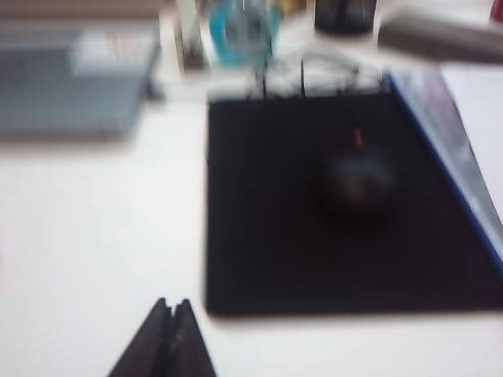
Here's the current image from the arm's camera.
the mouse at pixel [356, 182] left/right of gripper = right
approach-axis distance from the fingertips to the mouse at pixel [356, 182] (cm) = 22
